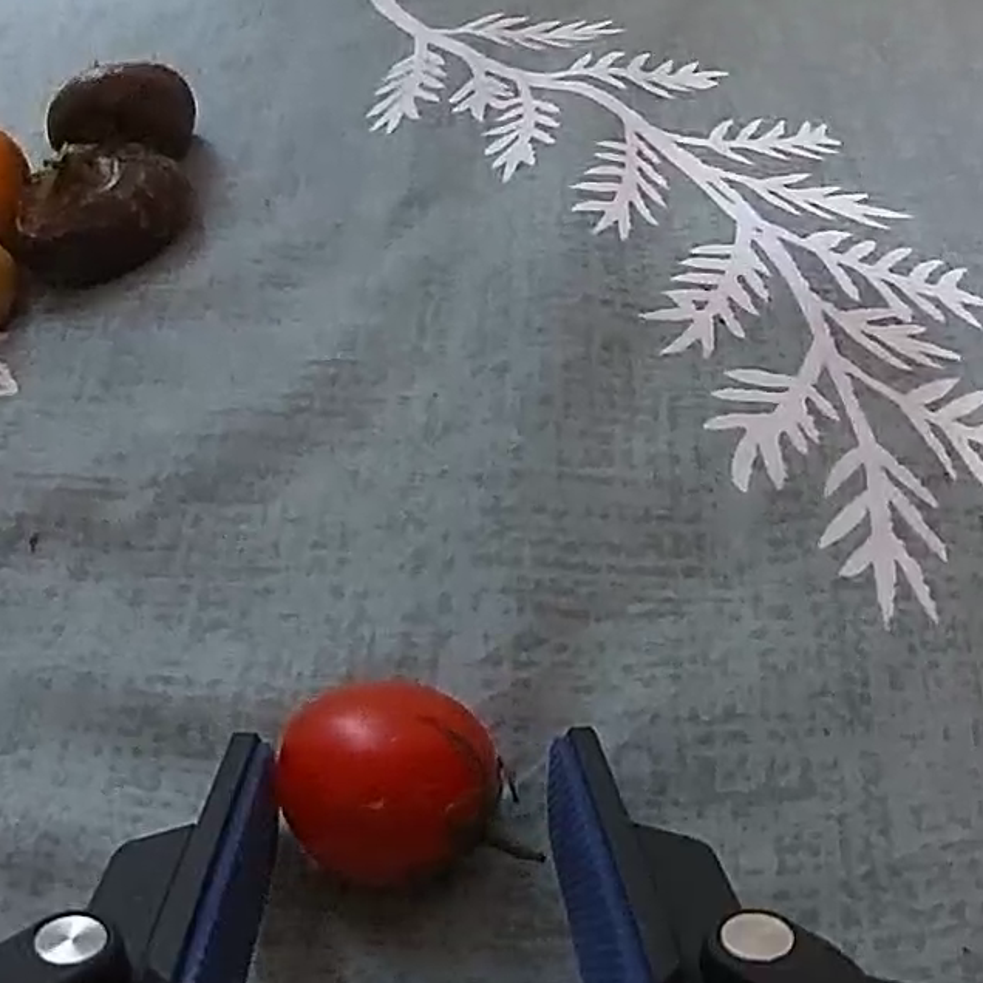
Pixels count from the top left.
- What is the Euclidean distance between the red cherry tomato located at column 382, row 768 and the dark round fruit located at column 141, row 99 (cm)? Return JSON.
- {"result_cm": 19.0}
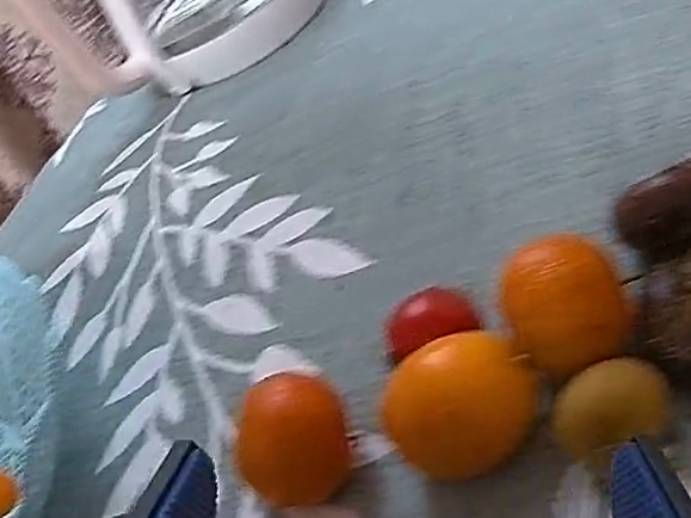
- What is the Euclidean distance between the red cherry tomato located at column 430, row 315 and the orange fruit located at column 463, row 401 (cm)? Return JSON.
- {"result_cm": 3.9}
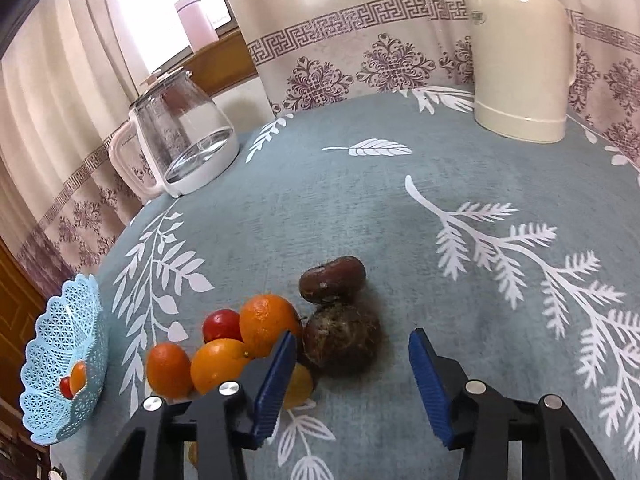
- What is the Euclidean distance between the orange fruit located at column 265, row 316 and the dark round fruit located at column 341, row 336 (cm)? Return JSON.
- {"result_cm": 4.2}
